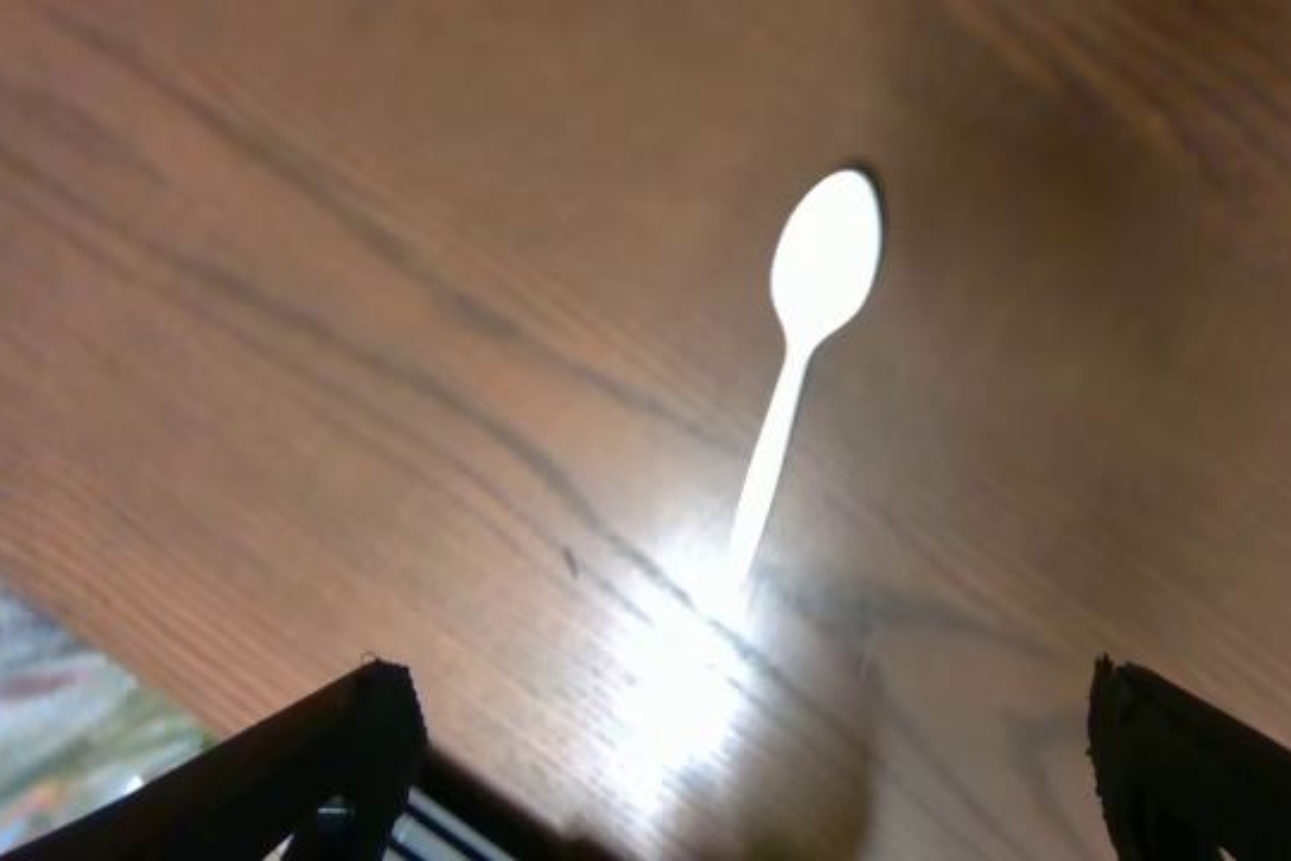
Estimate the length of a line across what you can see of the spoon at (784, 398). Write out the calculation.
Physical size ≈ 17.3 cm
Opposite edges: (729, 582), (852, 172)
Apparent size = √((852 − 729)² + (582 − 172)²) = 428 px
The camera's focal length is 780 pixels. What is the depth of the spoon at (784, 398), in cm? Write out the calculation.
Distance = focal length × physical size / apparent size = 780 × 17.3 / 428 = 31.5 cm
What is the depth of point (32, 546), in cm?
38.5
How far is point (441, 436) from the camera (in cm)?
34.5
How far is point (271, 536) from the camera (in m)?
0.364
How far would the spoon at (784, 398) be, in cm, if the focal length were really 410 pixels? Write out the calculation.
Distance = focal length × physical size / apparent size = 410 × 17.3 / 428 = 16.6 cm
